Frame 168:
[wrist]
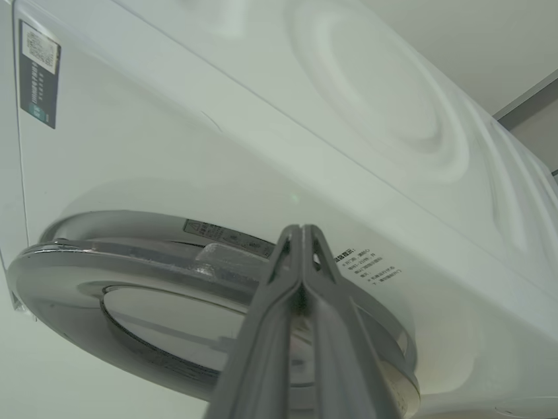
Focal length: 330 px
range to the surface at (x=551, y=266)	33.4 cm
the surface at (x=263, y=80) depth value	20.1 cm
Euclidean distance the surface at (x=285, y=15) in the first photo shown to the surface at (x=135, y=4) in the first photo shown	12.6 cm
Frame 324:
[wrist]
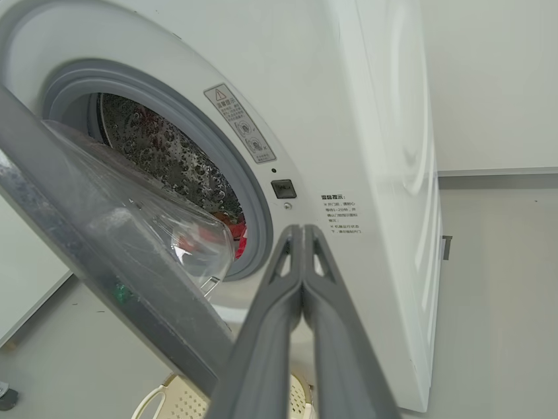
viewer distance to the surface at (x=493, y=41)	62.3 cm
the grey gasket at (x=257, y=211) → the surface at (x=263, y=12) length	18.4 cm
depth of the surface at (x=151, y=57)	26.1 cm
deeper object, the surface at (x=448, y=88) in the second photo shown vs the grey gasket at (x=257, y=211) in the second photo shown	The surface at (x=448, y=88) in the second photo shown
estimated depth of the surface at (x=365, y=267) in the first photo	22.1 cm
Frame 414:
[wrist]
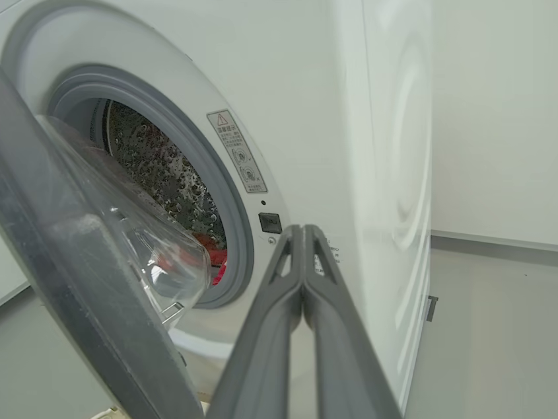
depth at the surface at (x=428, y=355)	62.3 cm
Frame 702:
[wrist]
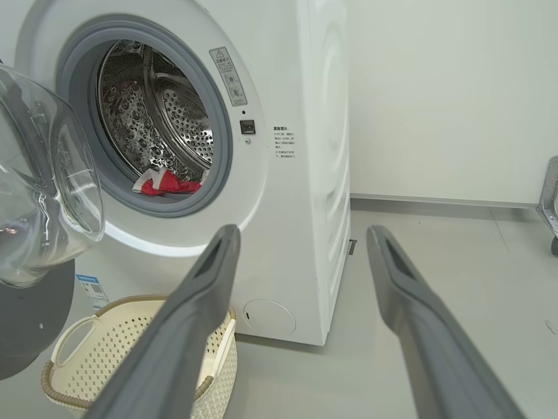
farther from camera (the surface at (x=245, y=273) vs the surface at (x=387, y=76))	The surface at (x=387, y=76)
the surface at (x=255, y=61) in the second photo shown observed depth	22.5 cm
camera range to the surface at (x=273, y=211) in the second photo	33.0 cm
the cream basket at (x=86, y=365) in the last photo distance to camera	56.8 cm
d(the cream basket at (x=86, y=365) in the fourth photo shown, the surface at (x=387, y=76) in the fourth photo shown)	96.8 cm
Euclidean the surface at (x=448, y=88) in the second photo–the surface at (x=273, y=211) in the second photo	60.2 cm
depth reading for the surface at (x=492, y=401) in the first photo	34.3 cm
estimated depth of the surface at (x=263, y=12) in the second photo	20.3 cm
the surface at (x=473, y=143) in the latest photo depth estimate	90.3 cm
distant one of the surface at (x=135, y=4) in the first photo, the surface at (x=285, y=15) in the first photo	The surface at (x=285, y=15) in the first photo
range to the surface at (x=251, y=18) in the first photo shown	23.1 cm
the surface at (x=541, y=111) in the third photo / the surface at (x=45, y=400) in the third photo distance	121.2 cm
